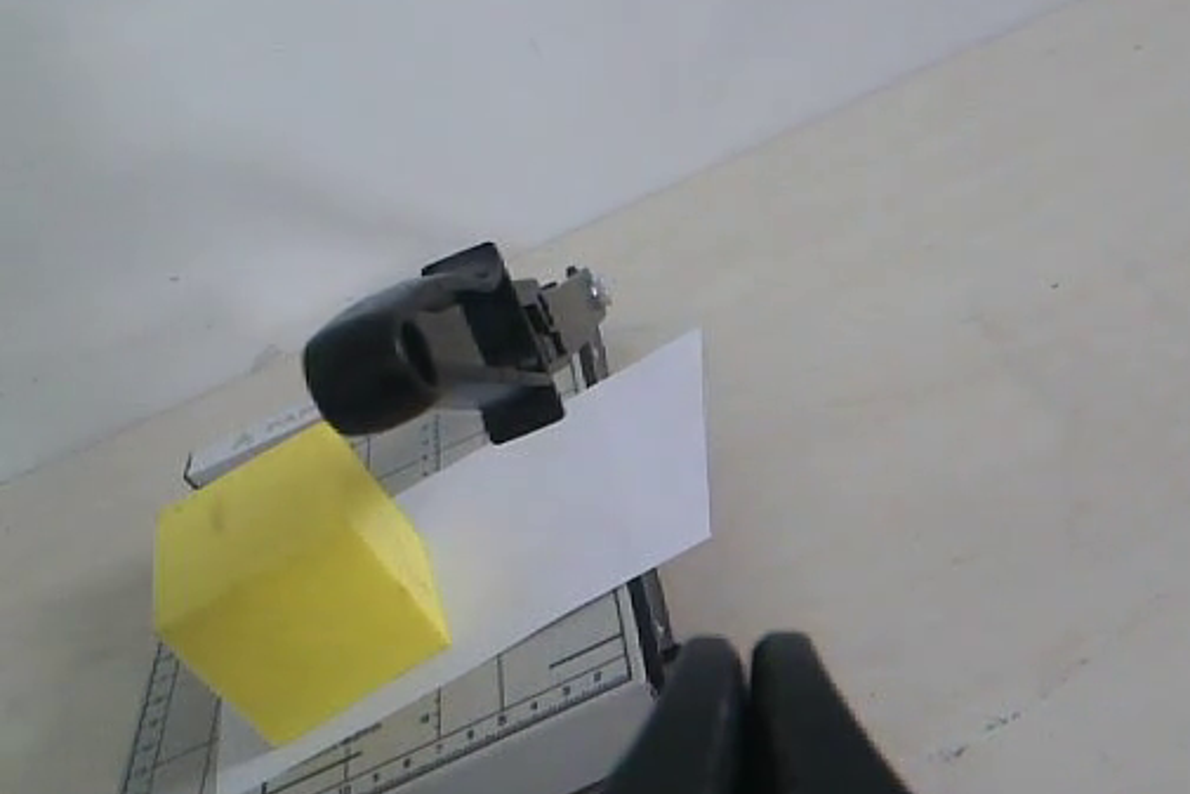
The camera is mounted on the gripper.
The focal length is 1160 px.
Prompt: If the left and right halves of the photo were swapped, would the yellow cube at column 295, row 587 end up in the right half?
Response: Yes

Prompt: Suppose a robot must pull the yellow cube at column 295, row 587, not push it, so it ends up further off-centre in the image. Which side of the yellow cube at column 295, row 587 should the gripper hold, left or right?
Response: Left

